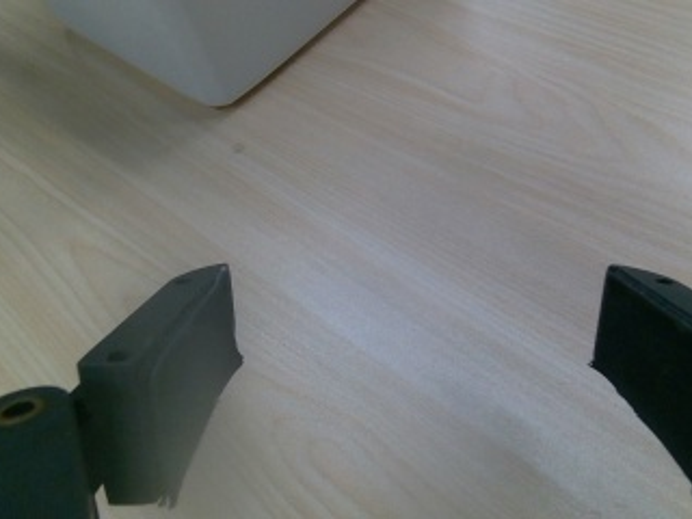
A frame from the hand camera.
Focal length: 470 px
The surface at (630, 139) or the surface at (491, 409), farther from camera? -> The surface at (630, 139)
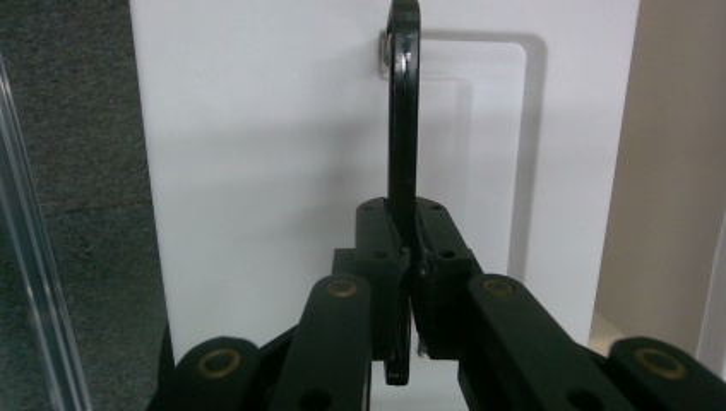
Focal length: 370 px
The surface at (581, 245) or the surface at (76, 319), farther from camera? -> The surface at (76, 319)
